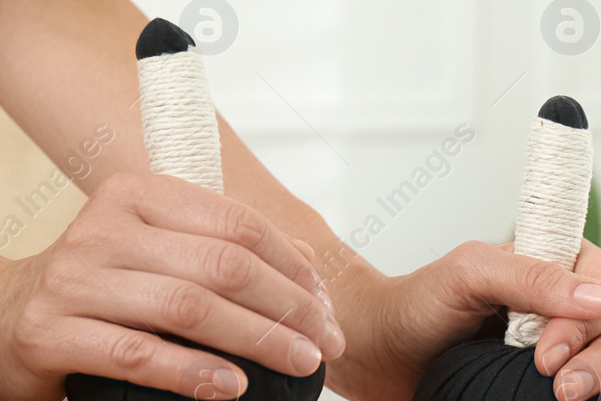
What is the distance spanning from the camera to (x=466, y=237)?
260 cm

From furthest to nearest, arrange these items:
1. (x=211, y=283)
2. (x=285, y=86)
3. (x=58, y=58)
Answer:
(x=285, y=86) > (x=58, y=58) > (x=211, y=283)

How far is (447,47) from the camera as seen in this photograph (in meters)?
2.63

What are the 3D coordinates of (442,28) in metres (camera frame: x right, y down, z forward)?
(0.35, -0.42, 2.63)

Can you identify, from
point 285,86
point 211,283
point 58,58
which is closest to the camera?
point 211,283

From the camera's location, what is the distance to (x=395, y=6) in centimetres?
262

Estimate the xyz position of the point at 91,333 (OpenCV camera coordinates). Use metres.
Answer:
(-0.10, 0.07, 0.54)

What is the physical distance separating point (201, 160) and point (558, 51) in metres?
2.15

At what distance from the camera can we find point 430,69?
264 cm

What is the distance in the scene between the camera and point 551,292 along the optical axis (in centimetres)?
60

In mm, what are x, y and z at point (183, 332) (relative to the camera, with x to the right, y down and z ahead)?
(-56, 65, 532)

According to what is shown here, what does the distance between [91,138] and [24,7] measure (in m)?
0.13

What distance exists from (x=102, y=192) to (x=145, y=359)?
96 millimetres

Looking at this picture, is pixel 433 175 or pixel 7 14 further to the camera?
pixel 433 175

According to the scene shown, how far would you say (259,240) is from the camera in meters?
0.55

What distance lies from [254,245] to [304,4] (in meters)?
2.13

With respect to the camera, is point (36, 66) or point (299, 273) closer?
point (299, 273)

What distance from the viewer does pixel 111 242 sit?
554 millimetres

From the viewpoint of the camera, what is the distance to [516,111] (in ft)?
8.60

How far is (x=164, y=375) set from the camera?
0.54 metres

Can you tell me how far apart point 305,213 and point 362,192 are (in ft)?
6.03

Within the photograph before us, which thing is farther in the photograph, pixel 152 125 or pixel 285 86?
pixel 285 86

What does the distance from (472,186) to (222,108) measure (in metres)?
0.64
